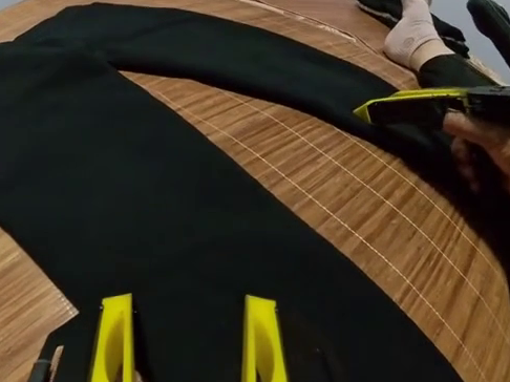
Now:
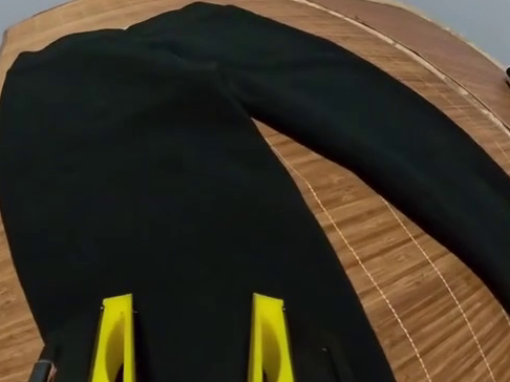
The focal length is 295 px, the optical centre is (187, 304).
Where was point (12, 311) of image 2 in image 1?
out of view
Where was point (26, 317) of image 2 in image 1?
out of view
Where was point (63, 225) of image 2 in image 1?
out of view
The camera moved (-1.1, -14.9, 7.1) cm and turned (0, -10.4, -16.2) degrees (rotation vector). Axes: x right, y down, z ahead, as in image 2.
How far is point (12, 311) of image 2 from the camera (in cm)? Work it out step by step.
In image 1: out of view, so can't triangulate
Estimated depth ≈ 20.4 cm
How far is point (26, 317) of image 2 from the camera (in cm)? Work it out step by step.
In image 1: out of view, so can't triangulate
Estimated depth ≈ 20.1 cm
